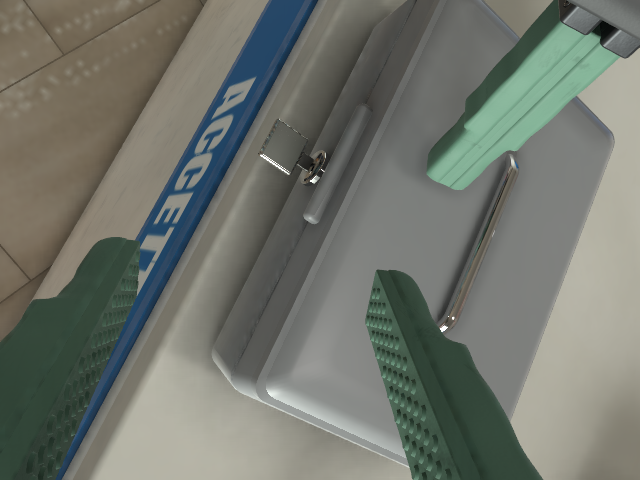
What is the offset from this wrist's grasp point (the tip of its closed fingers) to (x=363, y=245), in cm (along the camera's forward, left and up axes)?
(12.9, -3.8, 0.9)

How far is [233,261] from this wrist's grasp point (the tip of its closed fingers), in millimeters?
186

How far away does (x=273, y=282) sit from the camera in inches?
12.17

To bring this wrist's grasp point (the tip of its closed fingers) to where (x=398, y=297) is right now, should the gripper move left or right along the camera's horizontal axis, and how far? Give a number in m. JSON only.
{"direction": "right", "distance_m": 0.037}

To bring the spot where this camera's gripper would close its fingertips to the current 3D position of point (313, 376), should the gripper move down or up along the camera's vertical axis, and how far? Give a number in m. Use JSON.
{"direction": "down", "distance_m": 0.052}

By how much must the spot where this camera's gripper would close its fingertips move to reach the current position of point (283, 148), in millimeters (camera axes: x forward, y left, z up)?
(160, 2, 61)

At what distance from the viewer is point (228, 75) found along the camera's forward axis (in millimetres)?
704

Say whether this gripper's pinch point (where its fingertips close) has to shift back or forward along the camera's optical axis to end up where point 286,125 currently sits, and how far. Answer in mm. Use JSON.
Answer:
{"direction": "forward", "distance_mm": 160}

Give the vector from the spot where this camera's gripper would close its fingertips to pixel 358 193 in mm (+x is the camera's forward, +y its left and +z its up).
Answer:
(130, -36, 34)

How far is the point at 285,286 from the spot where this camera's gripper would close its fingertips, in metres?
0.131

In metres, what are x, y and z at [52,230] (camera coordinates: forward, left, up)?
(1.130, 0.499, 0.018)

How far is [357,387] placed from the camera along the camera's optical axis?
296mm

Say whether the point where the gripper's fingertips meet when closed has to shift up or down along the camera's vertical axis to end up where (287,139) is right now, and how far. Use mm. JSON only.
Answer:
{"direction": "up", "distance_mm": 66}

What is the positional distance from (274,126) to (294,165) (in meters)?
0.023

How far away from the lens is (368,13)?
15.45 inches

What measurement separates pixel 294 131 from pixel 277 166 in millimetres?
22

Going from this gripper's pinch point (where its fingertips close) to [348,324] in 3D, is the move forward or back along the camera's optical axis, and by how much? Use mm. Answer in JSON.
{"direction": "forward", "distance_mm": 126}

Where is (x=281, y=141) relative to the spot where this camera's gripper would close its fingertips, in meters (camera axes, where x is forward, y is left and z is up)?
(0.159, 0.003, 0.065)

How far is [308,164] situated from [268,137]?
28 mm

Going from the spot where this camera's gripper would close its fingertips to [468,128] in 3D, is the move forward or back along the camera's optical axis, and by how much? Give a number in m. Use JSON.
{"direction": "forward", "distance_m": 0.095}
